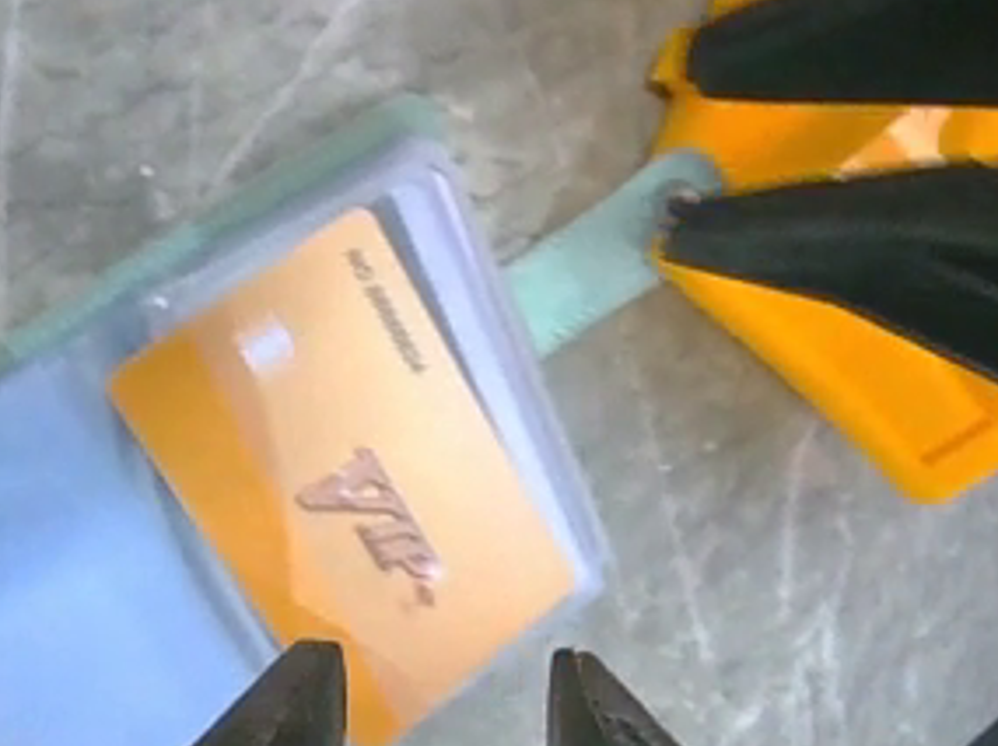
- How wide do my fingers need to spread to hold the orange credit card? Give it in cm. No need to be exact. Answer in JSON.
- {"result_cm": 5}
- Tell me the distance from the viewpoint to the orange credit card. Give it in cm. No need to be exact. Answer in JSON.
- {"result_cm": 23}
